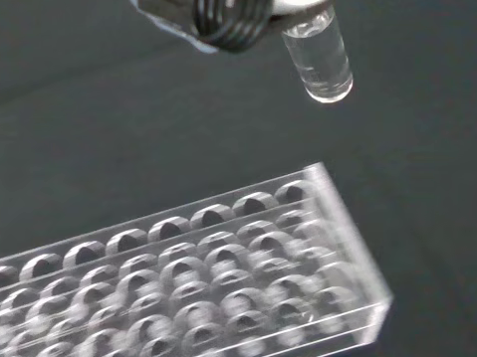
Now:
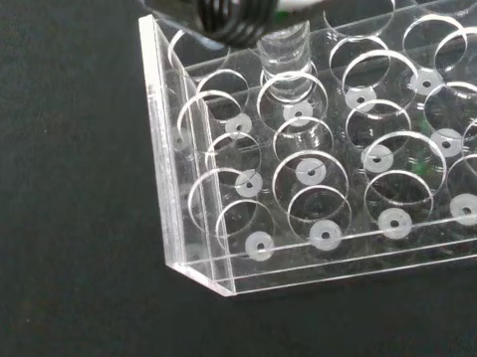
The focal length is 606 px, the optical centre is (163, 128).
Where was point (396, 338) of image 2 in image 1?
out of view
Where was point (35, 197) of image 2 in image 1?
out of view
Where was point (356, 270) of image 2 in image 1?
out of view
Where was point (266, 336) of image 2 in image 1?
out of view
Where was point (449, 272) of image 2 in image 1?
out of view
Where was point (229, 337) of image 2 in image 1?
out of view
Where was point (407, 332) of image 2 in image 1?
out of view
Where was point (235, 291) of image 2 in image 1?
out of view
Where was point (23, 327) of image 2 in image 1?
out of view
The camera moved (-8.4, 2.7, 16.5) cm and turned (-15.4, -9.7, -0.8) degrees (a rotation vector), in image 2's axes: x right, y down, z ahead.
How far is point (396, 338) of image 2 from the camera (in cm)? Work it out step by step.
In image 1: out of view, so can't triangulate
Depth by eye ~ 20.4 cm
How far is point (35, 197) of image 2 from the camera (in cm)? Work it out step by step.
In image 1: out of view, so can't triangulate
Depth by eye ~ 26.0 cm
